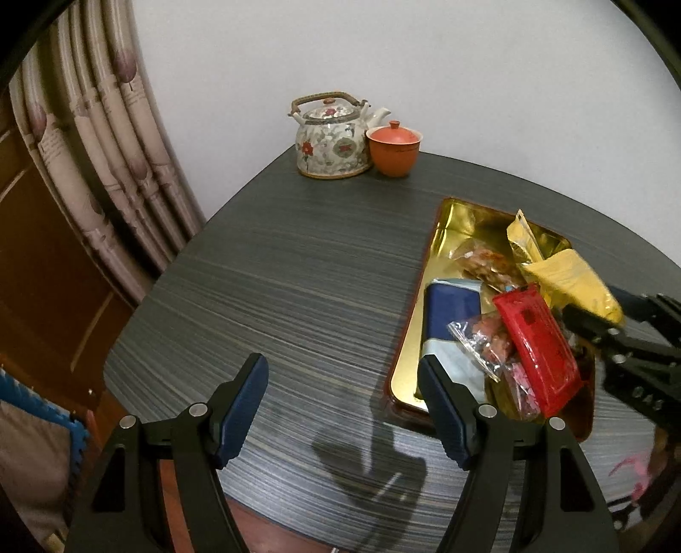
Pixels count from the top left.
1. How far off is the spot at pixel (397,400) from whoever took this picture in cm?
14.5
2. How far off is the spot at pixel (171,239) from whoever took this picture in cm?
78.3
3. How far off is the spot at pixel (408,321) from whoever took this picture in cm?
18.3
